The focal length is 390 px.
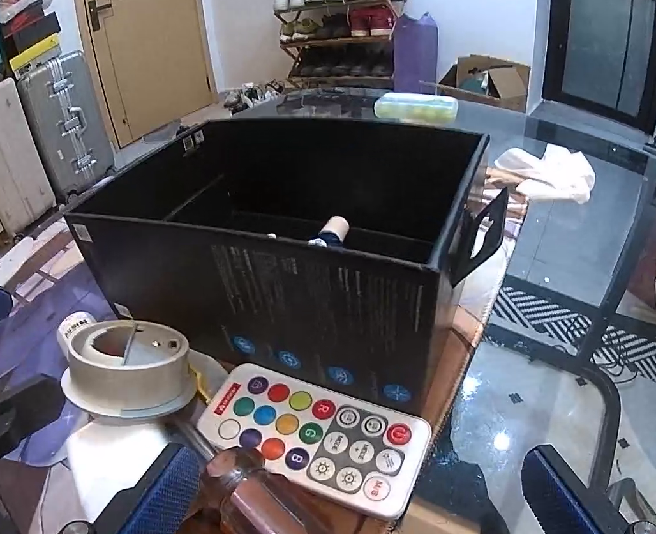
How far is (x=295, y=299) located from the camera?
120 millimetres

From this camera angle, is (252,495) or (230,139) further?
(230,139)

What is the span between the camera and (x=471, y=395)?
2.053 feet

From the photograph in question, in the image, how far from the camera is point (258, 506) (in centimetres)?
9.5

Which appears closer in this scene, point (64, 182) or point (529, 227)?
point (529, 227)

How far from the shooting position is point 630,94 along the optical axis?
1721 millimetres

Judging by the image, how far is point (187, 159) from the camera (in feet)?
0.76

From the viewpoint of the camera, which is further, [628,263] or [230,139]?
[628,263]

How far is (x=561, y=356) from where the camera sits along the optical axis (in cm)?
66.0

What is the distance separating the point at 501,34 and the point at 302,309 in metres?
2.02

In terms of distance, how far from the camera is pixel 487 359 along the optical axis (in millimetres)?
684

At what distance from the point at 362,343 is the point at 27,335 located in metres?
0.24

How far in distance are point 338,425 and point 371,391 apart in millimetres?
17

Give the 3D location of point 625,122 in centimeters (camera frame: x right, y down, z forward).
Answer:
(180.3, -102.4, 183.1)

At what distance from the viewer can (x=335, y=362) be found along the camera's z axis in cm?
13.2

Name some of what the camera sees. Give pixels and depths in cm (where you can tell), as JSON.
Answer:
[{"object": "clear-handled screwdriver", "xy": [267, 527]}, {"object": "black box", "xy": [279, 288], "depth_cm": 12.0}, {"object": "grey flanged ring", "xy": [126, 365]}, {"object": "glass counter", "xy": [566, 409]}, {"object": "colour-button remote", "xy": [327, 438], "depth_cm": 13.0}]

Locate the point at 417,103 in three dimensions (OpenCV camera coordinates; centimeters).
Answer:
(8.4, -16.8, 36.4)

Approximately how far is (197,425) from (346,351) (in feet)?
0.24
